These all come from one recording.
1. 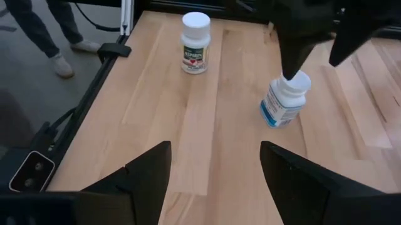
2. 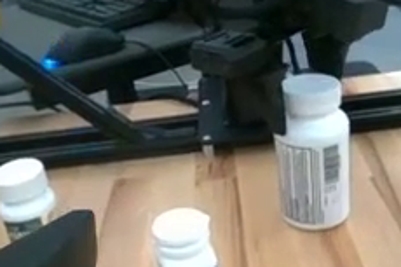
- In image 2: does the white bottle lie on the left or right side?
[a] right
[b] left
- a
